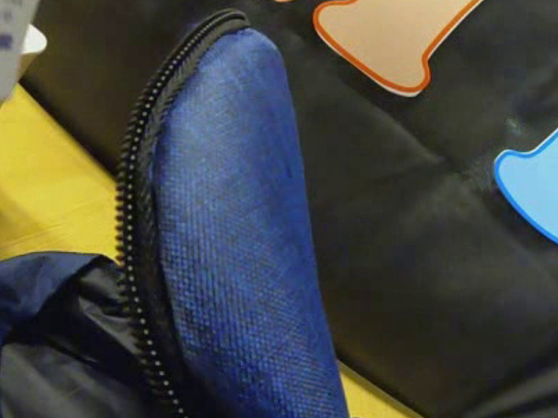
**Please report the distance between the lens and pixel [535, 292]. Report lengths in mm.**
494 mm

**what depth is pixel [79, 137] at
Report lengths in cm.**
60.5 cm

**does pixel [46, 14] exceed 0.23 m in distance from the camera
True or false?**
true

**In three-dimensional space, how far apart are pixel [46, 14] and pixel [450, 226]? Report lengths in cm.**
68.4 cm

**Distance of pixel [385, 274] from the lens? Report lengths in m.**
0.533 m

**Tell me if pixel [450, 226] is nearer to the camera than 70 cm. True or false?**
true

